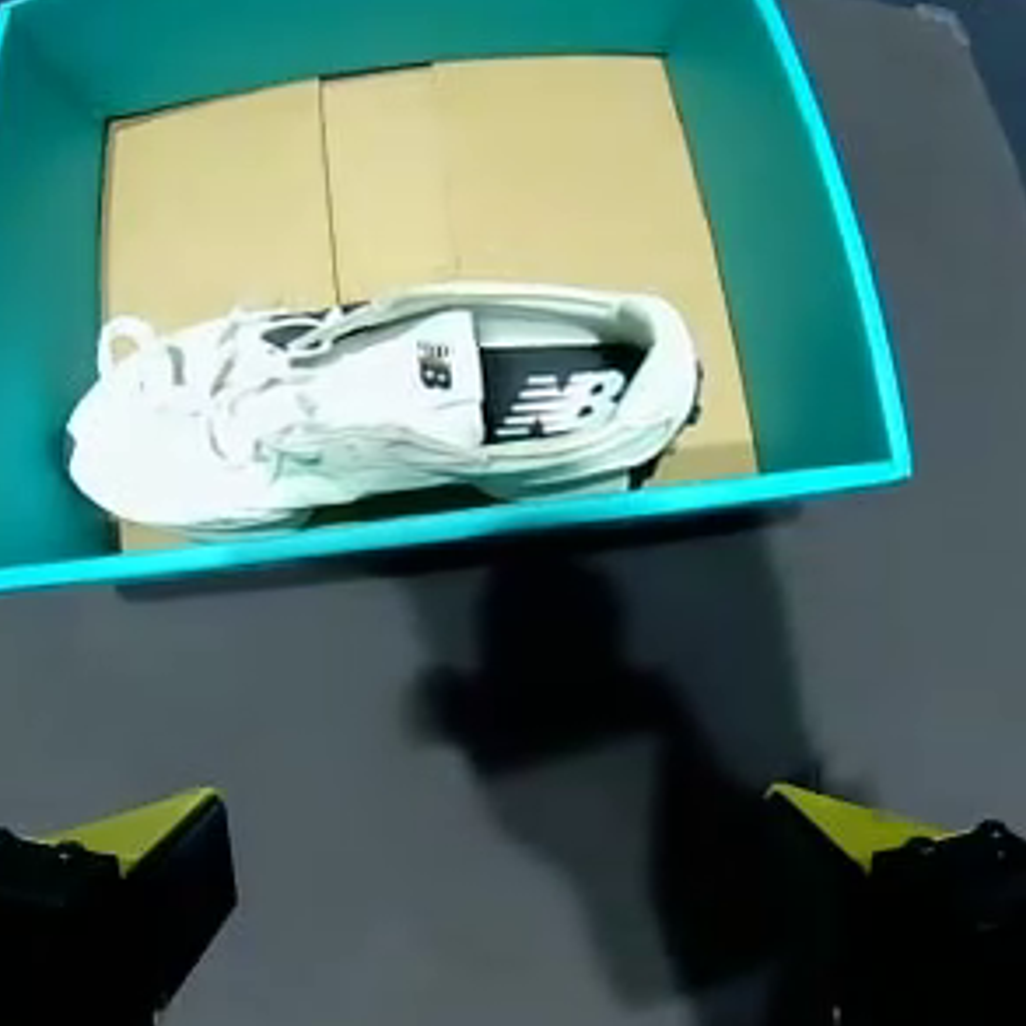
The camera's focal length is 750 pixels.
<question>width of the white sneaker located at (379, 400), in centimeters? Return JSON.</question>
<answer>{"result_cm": 7.8}</answer>
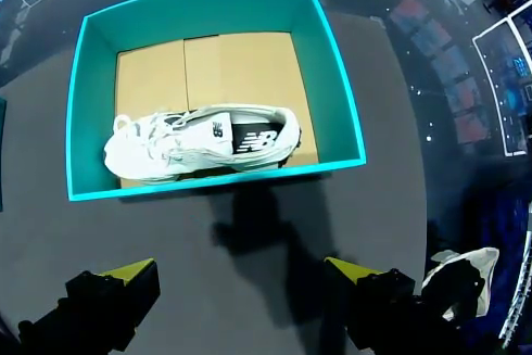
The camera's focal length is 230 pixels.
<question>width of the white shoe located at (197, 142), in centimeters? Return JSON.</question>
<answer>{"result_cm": 7.7}</answer>
